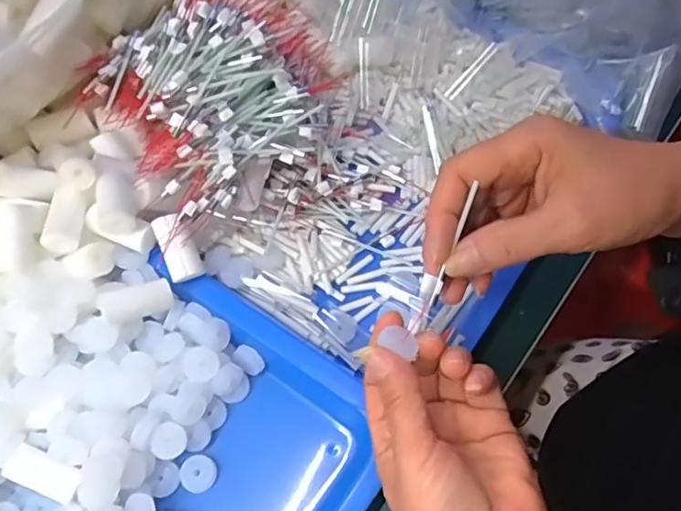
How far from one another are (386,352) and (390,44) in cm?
25.1

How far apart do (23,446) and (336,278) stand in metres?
0.21

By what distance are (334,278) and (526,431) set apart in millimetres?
247

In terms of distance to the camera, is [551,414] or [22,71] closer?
[22,71]

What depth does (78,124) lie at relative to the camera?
40.2 centimetres

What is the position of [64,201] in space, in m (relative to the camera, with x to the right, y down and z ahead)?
(-0.163, -0.031, 0.350)

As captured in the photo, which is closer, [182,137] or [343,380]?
[343,380]

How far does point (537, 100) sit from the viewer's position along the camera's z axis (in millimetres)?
409

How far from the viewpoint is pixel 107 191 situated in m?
0.35

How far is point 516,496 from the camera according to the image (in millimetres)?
248

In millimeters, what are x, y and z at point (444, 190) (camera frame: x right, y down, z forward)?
(48, -30, 262)

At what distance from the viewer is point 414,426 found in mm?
256

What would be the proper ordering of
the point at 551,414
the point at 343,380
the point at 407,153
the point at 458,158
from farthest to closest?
the point at 551,414 → the point at 407,153 → the point at 343,380 → the point at 458,158

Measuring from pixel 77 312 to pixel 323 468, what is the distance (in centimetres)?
17.9

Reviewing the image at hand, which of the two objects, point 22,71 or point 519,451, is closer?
point 519,451

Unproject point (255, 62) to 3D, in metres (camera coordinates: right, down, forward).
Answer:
(-0.053, -0.122, 0.373)

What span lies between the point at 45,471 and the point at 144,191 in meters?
0.17

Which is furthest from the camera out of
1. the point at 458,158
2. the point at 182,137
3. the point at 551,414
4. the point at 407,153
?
the point at 551,414

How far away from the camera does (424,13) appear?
1.428 ft

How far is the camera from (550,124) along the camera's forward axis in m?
0.26

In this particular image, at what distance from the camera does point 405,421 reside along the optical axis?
0.26 meters

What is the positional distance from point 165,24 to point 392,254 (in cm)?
21.1

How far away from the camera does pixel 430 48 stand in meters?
0.43
